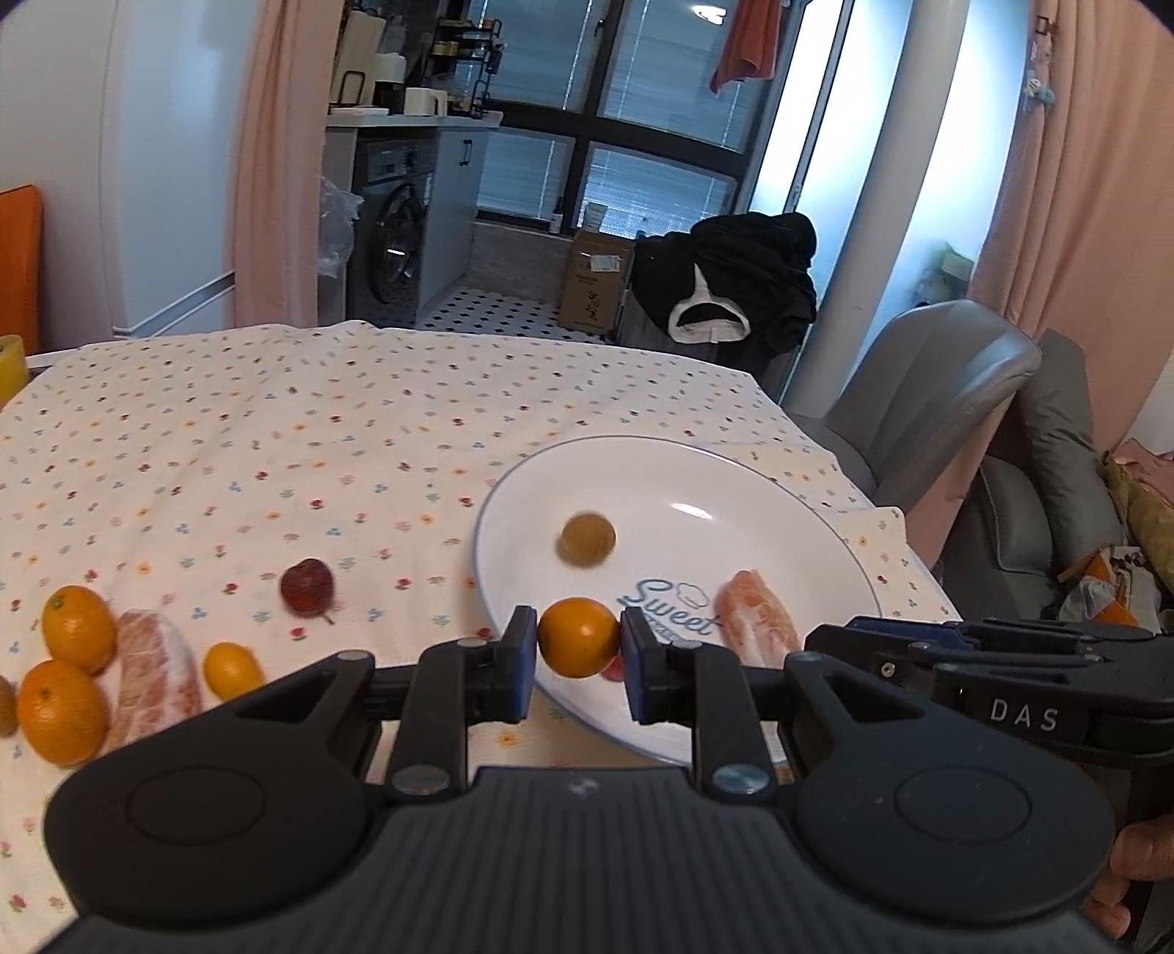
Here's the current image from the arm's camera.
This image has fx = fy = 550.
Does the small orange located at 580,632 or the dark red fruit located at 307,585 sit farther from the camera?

the dark red fruit

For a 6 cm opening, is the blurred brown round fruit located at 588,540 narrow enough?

yes

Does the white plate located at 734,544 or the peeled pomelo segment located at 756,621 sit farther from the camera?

the white plate

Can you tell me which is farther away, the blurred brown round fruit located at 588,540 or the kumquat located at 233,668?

the blurred brown round fruit

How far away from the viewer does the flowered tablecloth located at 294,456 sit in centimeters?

30.6 cm

